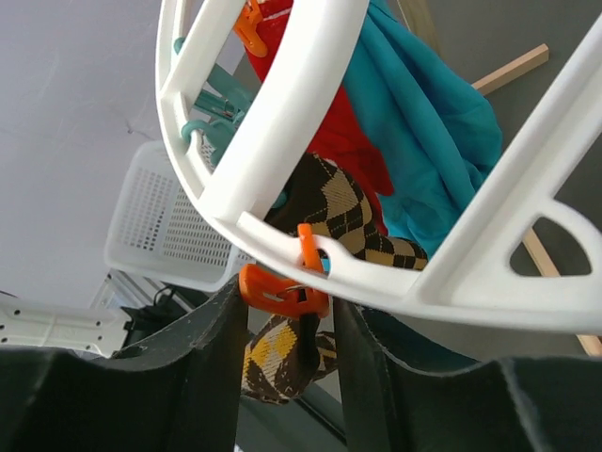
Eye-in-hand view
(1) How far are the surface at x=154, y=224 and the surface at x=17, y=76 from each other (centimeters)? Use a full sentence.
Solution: The segment joining the surface at x=154, y=224 and the surface at x=17, y=76 has a length of 34.7 centimeters.
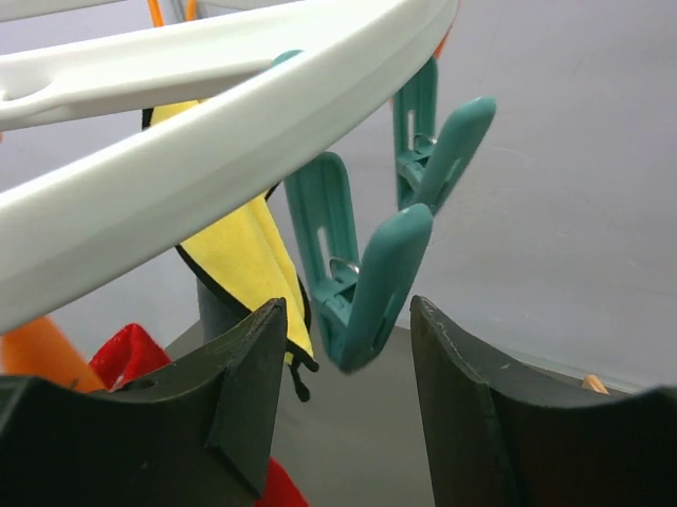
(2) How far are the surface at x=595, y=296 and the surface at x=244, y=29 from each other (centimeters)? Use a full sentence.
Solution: The segment joining the surface at x=595, y=296 and the surface at x=244, y=29 has a length of 49.7 centimeters.
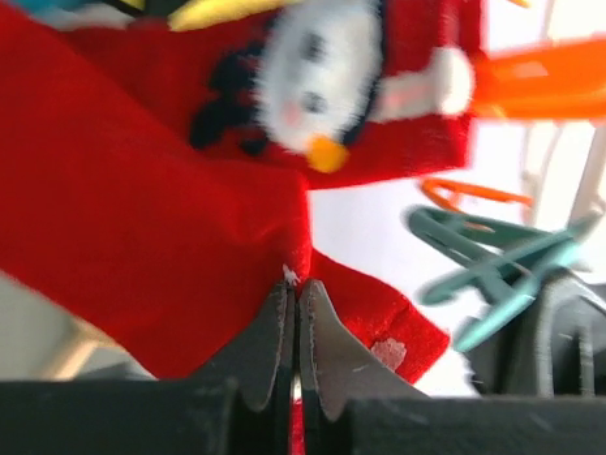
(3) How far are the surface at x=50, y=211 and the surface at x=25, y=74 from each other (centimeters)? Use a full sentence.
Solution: The segment joining the surface at x=50, y=211 and the surface at x=25, y=74 has a length of 5.1 centimeters.
